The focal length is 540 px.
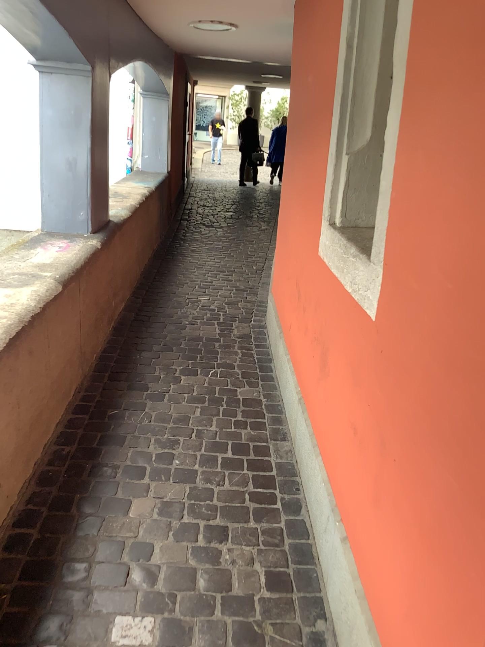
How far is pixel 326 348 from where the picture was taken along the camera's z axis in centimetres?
193

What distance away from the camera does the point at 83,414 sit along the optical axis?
239 cm

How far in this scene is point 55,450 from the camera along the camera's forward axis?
2.14 meters

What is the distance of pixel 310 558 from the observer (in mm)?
1705

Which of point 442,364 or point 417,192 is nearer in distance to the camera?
point 442,364

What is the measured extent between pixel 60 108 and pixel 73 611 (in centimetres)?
240

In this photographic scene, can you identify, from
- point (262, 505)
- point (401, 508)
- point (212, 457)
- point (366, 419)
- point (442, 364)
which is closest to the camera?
point (442, 364)

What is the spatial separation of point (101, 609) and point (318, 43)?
7.08 ft

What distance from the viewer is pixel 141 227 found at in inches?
166

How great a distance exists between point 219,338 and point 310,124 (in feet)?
4.64

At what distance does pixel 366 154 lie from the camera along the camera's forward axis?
74.6 inches

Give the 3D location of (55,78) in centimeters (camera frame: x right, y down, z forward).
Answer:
(-96, -123, 278)

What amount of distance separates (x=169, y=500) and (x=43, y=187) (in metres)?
1.88

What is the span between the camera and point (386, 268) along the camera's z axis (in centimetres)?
132

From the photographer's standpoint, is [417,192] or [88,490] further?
[88,490]

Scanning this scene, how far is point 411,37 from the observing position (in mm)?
1153

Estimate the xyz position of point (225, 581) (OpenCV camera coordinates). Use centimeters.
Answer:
(-5, 78, 160)

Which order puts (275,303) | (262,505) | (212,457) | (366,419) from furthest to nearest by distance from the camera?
(275,303) → (212,457) → (262,505) → (366,419)

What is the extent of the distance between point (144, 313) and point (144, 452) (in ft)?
5.18

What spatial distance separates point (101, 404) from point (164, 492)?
0.68m

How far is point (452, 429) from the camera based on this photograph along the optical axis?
0.89 m

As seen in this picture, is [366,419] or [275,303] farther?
[275,303]

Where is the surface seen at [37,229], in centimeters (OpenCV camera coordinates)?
(-110, -47, 291)
